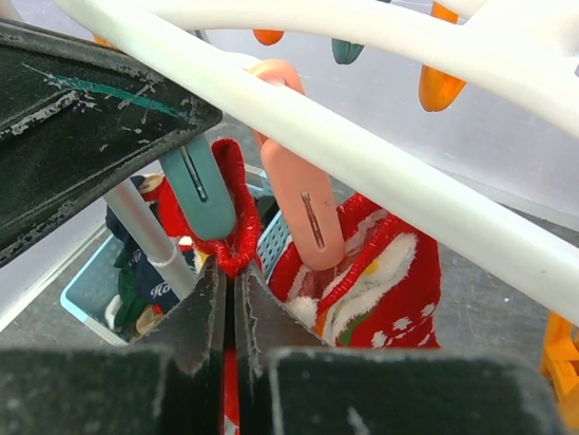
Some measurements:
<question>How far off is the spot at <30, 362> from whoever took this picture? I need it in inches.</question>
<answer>1.2</answer>
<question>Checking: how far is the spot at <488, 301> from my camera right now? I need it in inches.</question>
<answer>21.6</answer>
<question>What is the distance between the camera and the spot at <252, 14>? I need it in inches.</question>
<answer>4.2</answer>
